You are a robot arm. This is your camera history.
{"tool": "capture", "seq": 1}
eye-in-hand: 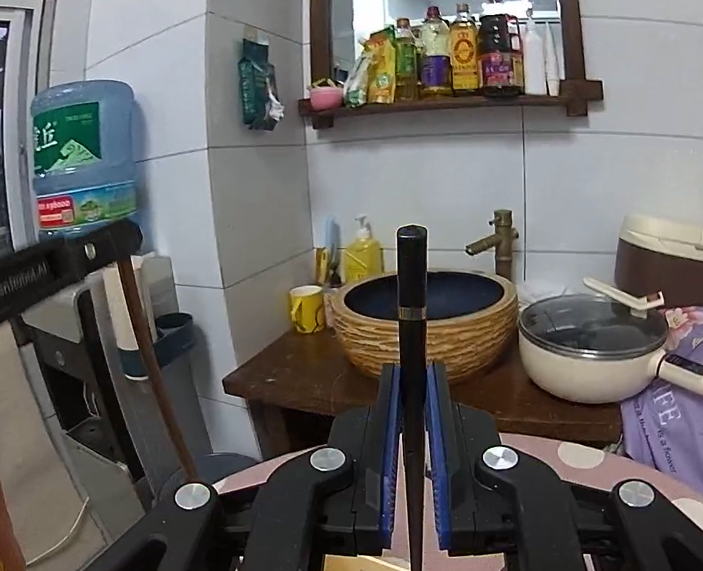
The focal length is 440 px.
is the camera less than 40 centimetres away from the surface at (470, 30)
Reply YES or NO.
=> NO
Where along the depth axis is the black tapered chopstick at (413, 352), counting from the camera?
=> 10.4 centimetres
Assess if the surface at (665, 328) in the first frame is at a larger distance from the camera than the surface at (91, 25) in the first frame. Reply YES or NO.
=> NO
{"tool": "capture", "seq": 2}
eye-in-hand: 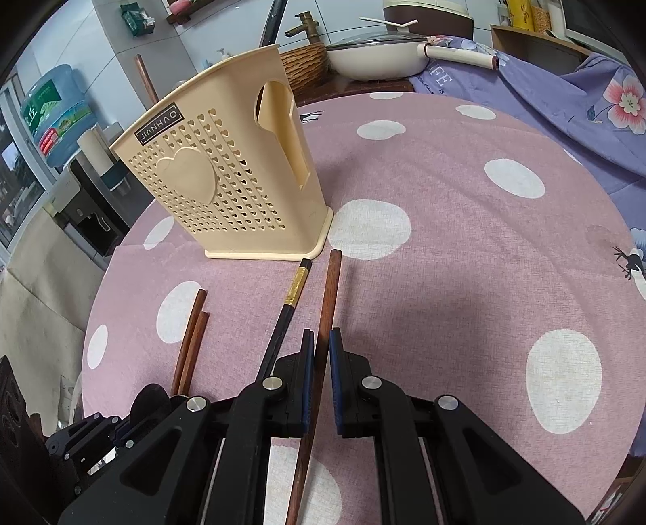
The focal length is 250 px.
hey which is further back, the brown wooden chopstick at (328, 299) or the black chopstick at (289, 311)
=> the black chopstick
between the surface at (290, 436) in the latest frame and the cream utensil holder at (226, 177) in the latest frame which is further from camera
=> the cream utensil holder at (226, 177) in the latest frame
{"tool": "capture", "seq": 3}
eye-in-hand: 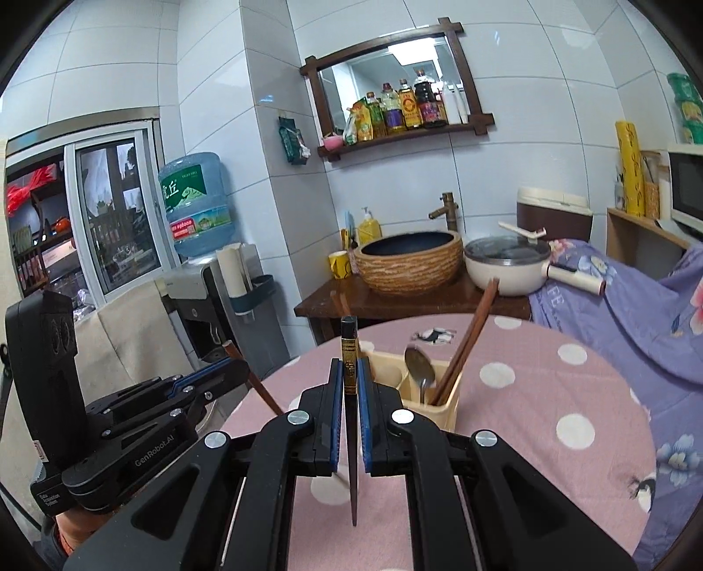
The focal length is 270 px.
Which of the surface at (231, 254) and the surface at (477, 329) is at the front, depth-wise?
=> the surface at (477, 329)
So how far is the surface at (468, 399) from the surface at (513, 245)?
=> 52.2 centimetres
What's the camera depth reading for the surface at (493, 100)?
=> 75.2 centimetres
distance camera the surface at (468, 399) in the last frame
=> 40.3 centimetres
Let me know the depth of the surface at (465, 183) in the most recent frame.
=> 96.6 centimetres
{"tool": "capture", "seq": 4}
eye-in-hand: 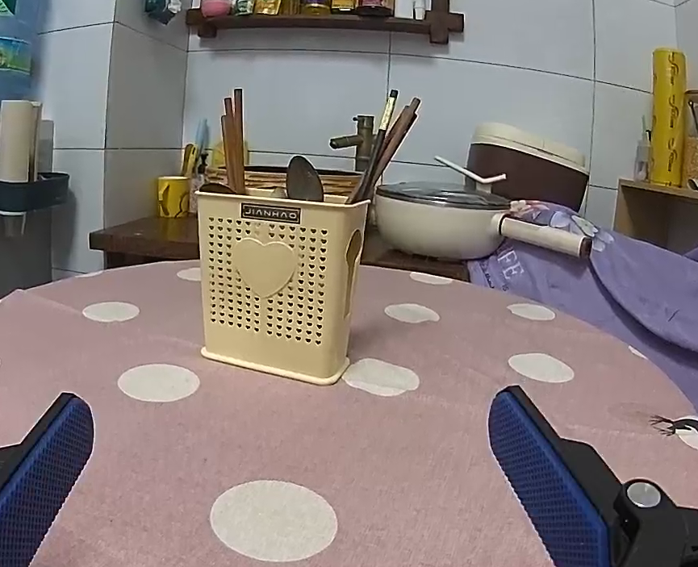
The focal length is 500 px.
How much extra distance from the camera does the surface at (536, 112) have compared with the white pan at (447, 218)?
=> 35.0 centimetres
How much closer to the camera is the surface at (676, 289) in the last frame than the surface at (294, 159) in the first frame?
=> 42.3 centimetres
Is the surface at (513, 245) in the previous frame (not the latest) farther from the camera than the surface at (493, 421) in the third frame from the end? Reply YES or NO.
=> YES
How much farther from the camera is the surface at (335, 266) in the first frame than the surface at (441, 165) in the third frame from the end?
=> 97.6 centimetres
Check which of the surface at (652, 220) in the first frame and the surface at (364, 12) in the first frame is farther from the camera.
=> the surface at (364, 12) in the first frame
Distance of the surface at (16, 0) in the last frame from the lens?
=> 76.4 centimetres
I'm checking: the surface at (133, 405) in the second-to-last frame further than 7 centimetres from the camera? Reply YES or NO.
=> YES
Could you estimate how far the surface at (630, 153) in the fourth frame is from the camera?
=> 123.7 centimetres
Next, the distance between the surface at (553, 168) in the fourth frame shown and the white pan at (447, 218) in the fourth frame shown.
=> 35.9 centimetres
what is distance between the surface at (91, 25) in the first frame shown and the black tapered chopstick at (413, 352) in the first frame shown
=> 135.4 centimetres
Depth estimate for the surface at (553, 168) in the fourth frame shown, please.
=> 104.8 centimetres
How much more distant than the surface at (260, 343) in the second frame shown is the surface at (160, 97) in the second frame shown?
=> 41.8 centimetres
